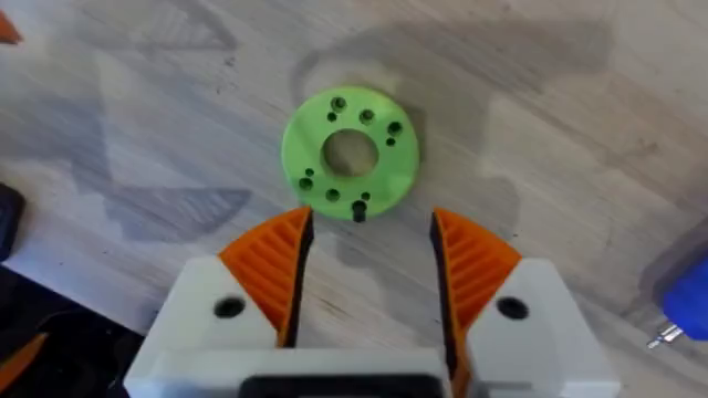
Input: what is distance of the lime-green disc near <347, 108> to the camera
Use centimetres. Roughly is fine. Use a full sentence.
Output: The depth of the lime-green disc near <347, 108> is 25 cm.
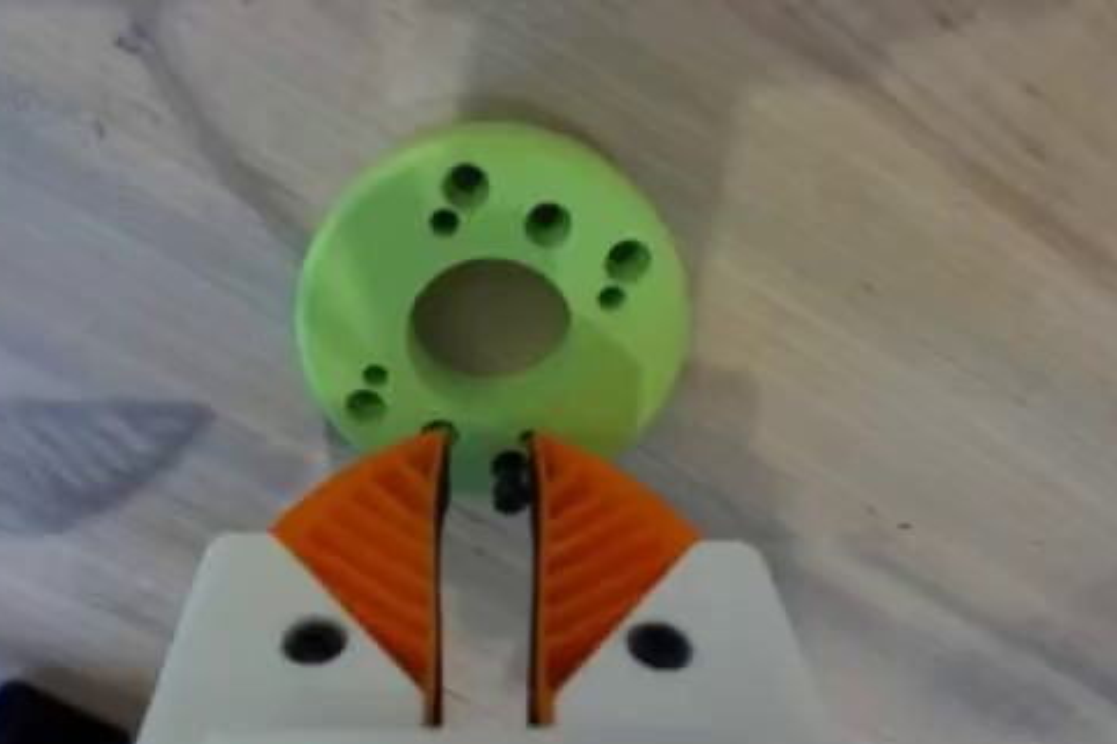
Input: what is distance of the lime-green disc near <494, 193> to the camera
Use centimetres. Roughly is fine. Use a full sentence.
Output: The depth of the lime-green disc near <494, 193> is 17 cm.
